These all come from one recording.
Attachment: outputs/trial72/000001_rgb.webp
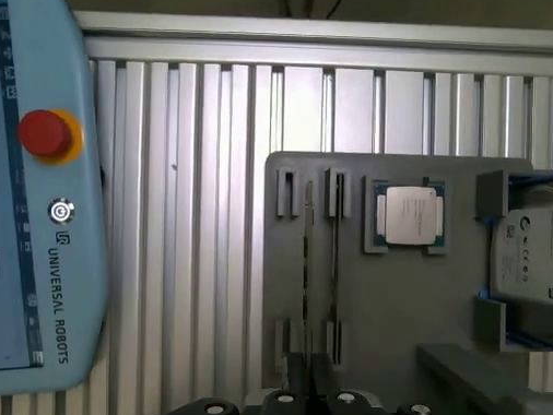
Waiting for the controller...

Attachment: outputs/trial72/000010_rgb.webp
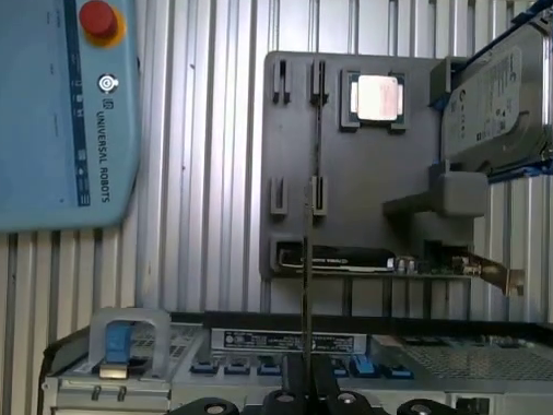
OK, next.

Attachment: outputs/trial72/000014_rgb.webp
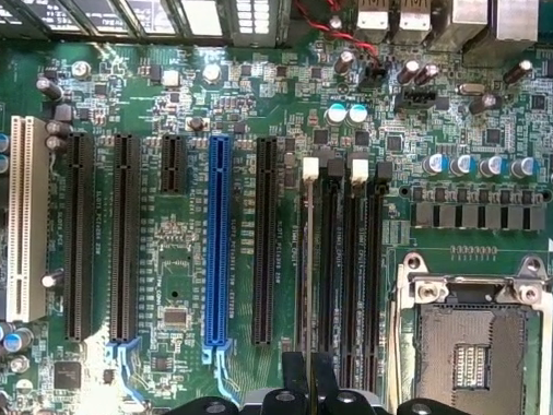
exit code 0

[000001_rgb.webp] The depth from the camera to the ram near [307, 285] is 320 mm.
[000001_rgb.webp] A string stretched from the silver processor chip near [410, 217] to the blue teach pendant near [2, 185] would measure 284 mm.
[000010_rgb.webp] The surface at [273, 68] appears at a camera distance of 416 mm.
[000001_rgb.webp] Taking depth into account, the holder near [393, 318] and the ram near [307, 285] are 70 mm apart.
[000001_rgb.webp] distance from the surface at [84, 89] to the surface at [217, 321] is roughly 189 mm
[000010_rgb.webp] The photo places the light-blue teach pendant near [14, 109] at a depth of 379 mm.
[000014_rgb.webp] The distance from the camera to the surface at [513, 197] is 197 mm.
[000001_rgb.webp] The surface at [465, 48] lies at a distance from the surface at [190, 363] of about 329 mm.
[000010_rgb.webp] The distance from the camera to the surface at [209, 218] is 411 mm.
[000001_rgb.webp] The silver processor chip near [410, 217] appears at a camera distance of 314 mm.
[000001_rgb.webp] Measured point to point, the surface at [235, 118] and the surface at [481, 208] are 198 mm apart.
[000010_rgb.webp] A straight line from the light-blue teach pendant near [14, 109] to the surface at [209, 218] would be 196 mm long.
